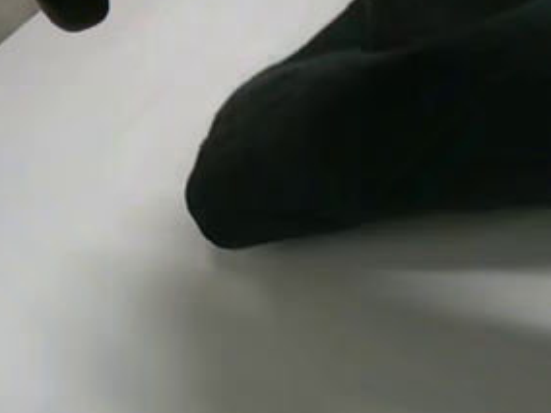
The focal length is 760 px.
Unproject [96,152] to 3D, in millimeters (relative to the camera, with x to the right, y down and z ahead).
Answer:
(-84, -26, 370)

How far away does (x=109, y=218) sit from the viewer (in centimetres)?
32.9

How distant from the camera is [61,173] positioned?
0.368 m

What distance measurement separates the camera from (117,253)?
0.310 m

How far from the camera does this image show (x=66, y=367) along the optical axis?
0.897 ft

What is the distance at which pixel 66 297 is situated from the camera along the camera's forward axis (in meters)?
0.300

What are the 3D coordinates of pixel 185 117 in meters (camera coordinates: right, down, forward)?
(-0.042, -0.042, 0.367)

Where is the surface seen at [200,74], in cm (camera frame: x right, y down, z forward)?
(-3.7, -6.7, 39.2)

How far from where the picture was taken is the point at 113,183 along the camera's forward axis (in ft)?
1.134

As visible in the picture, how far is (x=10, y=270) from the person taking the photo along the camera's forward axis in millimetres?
325

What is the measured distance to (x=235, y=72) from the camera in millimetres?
382

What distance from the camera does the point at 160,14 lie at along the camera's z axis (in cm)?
46.0
